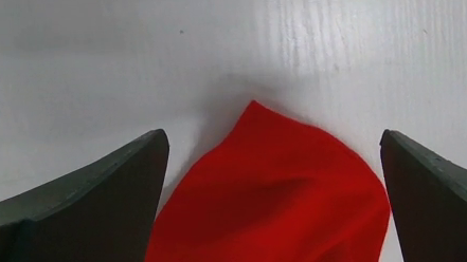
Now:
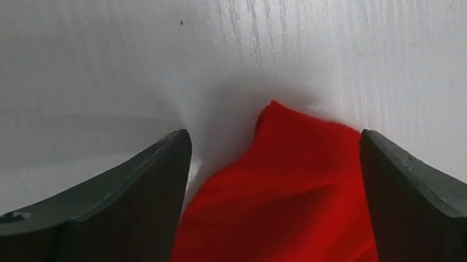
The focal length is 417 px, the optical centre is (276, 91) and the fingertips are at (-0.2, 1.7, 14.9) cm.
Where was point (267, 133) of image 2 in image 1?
[246, 128]
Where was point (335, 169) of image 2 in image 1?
[309, 164]
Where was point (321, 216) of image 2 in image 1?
[292, 204]
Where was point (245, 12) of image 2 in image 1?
[234, 26]
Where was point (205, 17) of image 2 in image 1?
[201, 29]
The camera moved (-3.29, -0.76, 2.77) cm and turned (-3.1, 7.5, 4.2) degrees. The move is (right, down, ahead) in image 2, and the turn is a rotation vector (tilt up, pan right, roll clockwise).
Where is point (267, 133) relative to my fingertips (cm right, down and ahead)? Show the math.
Same point in image 1: (246, 128)
Lens distortion: small
With the camera's turn undone = (246, 128) rotated by (3.1, -7.5, -4.2) degrees = (193, 110)
Parallax in x = 193 − 267 = -74 px
Pixels from centre = 193 − 276 = -83 px
Depth = (focal length × move right − pixels from centre × move ahead) ÷ parallax = (417 × (-3.29) − (-83) × 2.77) ÷ (-74) = (-1371.93 − (-229.91)) ÷ (-74) = -1142.02 ÷ (-74) = 15.4 cm
Right of the camera = (x − centre x) × depth ÷ focal length = (267 − 276) × 15.4 ÷ 417 = -0.3 cm
Down from the camera = (y − centre y) × depth ÷ focal length = (133 − 91) × 15.4 ÷ 417 = 1.6 cm
Offset = (right, down, depth) − fingertips = (-0.3, 1.6, 15.4) − (-0.2, 1.7, 14.9) = (-0.1, -0.1, 0.5) cm
Between the fingers? yes
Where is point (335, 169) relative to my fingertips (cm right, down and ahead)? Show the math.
Same point in image 1: (309, 164)
Lens distortion: small
With the camera's turn undone = (309, 164) rotated by (3.1, -7.5, -4.2) degrees = (259, 140)
Parallax in x = 259 − 335 = -76 px
Pixels from centre = 259 − 276 = -17 px
Depth = (focal length × move right − pixels from centre × move ahead) ÷ parallax = (417 × (-3.29) − (-17) × 2.77) ÷ (-76) = (-1371.93 − (-47.09)) ÷ (-76) = -1324.84 ÷ (-76) = 17.4 cm
Right of the camera = (x − centre x) × depth ÷ focal length = (335 − 276) × 17.4 ÷ 417 = 2.5 cm
Down from the camera = (y − centre y) × depth ÷ focal length = (169 − 91) × 17.4 ÷ 417 = 3.3 cm
Offset = (right, down, depth) − fingertips = (2.5, 3.3, 17.4) − (-0.2, 1.7, 14.9) = (2.7, 1.6, 2.5) cm
Between the fingers? no
